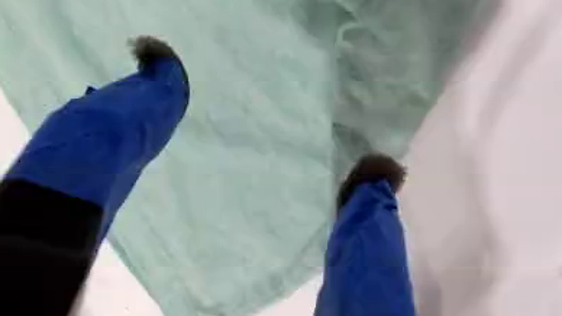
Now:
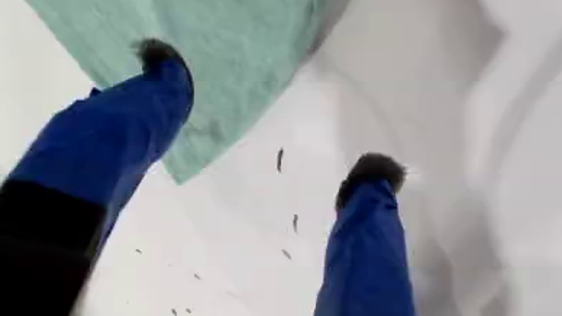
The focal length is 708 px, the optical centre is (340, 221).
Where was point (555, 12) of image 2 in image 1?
[547, 57]
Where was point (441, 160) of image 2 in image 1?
[433, 186]
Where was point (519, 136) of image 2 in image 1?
[509, 170]
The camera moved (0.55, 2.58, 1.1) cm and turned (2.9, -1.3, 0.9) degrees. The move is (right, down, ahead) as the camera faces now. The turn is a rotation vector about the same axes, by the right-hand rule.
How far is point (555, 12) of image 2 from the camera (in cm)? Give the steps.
Match in image 1: (547, 57)
Lens distortion: small
Without the rotation = (547, 57) rotated by (-2.9, 1.3, -0.9) degrees = (560, 90)
Shift in y = 90 - 12 = 78 px
Pixels from centre = 90 - 221 = -131 px
Depth = (focal length * move down - pixels from centre * move ahead) / shift = (708 * 2.58 - (-131) * 1.1) / 78 = (1826.64 - (-144.1)) / 78 = 1970.74 / 78 = 25.3 cm
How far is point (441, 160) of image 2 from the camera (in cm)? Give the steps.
Match in image 1: (433, 186)
Lens distortion: small
Without the rotation = (433, 186) rotated by (-2.9, 1.3, -0.9) degrees = (449, 220)
Shift in y = 220 - 160 = 60 px
Pixels from centre = 220 - 221 = -1 px
Depth = (focal length * move down - pixels from centre * move ahead) / shift = (708 * 2.58 - (-1) * 1.1) / 60 = (1826.64 - (-1.1)) / 60 = 1827.74 / 60 = 30.5 cm
